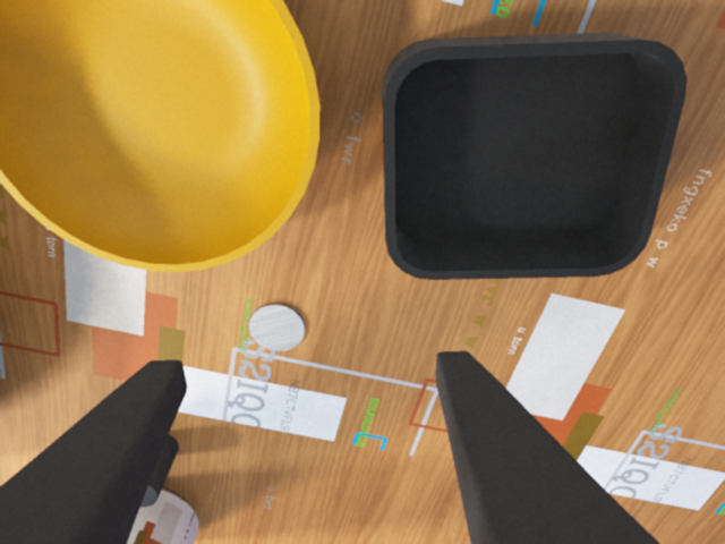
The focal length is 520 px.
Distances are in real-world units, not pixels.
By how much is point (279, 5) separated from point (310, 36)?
0.031 m

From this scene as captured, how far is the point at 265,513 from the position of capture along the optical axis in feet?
0.961

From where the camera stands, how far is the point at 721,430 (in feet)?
0.838

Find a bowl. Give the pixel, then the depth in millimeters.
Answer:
(156, 125), 187 millimeters

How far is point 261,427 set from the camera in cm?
26.2

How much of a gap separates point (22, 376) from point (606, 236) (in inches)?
10.51

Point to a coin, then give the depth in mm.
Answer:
(276, 326), 230 mm

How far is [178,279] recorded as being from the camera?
0.222 metres

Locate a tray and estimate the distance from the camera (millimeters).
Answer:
(527, 153), 190 millimeters

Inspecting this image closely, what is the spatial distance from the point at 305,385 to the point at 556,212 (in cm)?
13.6

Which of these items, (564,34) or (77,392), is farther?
(77,392)

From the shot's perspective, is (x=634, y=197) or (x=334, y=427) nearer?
(x=634, y=197)

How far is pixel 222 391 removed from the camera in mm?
251

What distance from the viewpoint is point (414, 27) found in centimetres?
17.4

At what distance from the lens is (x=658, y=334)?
0.754 ft

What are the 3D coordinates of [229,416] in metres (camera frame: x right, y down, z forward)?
(-0.066, 0.071, 0.258)

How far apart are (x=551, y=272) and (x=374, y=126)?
0.082m

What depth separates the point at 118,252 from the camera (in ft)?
0.610

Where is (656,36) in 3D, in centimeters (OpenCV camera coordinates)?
(9.7, -7.8, 17.3)

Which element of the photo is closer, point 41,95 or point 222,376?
point 41,95
